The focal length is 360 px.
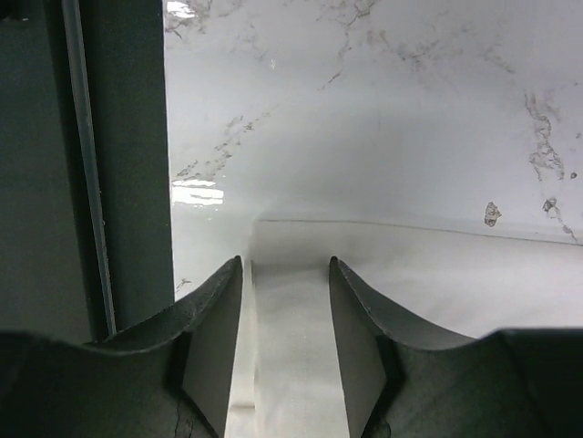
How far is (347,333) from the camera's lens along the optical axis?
0.099m

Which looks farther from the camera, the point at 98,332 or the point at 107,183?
the point at 98,332

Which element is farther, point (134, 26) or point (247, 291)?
point (247, 291)

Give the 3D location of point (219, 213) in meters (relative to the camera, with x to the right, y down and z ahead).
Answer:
(-0.030, -0.003, 0.153)

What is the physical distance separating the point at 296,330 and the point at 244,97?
0.109 metres

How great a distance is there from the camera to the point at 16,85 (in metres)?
0.133

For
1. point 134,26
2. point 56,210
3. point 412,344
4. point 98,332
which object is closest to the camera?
point 412,344

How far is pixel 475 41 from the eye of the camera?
131 millimetres

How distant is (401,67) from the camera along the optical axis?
13.4 centimetres

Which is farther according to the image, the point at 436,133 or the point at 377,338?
the point at 436,133

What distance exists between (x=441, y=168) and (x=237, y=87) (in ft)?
0.291

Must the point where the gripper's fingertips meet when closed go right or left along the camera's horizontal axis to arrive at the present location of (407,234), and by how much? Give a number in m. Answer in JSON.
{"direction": "right", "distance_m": 0.054}

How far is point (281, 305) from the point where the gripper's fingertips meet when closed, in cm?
2.7

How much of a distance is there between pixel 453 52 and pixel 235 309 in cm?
12.3

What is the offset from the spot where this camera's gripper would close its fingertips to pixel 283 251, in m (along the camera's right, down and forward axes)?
(-0.001, -0.007, 0.010)

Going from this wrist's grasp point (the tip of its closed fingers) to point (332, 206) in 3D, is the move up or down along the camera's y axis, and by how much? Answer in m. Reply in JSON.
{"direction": "up", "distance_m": 0.026}

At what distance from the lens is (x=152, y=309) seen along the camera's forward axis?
0.169 metres

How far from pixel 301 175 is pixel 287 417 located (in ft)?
0.423

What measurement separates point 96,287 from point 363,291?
0.130 metres

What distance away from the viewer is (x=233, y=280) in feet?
0.415

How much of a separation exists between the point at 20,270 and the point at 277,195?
12.1cm

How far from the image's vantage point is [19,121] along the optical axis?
137mm

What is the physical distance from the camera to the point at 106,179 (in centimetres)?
14.8

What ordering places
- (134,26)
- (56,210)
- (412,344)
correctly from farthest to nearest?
(56,210) → (134,26) → (412,344)

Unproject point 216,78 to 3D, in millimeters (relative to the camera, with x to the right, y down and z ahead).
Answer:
(-28, -53, 135)

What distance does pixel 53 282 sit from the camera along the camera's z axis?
16.1cm

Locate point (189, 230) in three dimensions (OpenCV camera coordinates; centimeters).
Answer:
(-4.4, 0.5, 15.5)
